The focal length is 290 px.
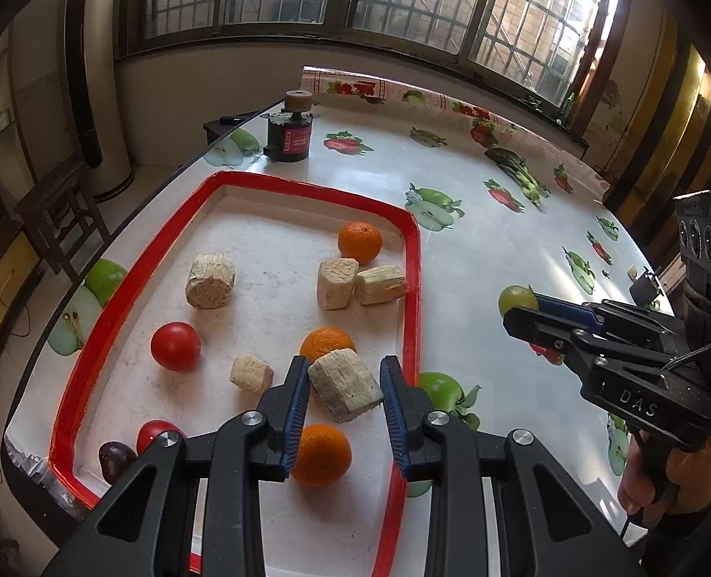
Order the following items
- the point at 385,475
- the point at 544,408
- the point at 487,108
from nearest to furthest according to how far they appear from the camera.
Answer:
1. the point at 385,475
2. the point at 544,408
3. the point at 487,108

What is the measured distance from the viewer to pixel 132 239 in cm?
19.1

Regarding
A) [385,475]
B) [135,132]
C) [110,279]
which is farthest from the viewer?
[135,132]

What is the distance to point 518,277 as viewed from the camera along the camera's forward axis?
29.0cm

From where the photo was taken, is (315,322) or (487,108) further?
(487,108)

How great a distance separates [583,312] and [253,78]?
5.158 feet

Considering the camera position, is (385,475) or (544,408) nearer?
(385,475)

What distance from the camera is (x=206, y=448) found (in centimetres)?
6.3

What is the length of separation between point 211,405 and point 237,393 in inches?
0.74

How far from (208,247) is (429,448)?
0.229 meters

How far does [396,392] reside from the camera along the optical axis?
0.093 metres

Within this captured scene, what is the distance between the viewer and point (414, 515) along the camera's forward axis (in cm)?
13.4

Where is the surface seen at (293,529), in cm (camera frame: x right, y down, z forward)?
(-3.3, 13.5, 11.5)

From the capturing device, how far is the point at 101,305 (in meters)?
0.156

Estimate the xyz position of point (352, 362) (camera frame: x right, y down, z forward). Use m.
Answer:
(-0.001, 0.030, 0.112)

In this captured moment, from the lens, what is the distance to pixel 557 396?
8.04 inches

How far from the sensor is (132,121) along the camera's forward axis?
119.7cm

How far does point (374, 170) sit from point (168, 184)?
0.258 meters

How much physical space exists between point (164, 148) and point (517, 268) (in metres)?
2.031

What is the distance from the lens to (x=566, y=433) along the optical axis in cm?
18.1

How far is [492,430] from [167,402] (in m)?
0.227

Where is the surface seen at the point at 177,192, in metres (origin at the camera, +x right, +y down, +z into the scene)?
(-0.178, -0.097, 0.236)

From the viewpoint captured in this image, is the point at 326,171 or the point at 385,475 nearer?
the point at 385,475
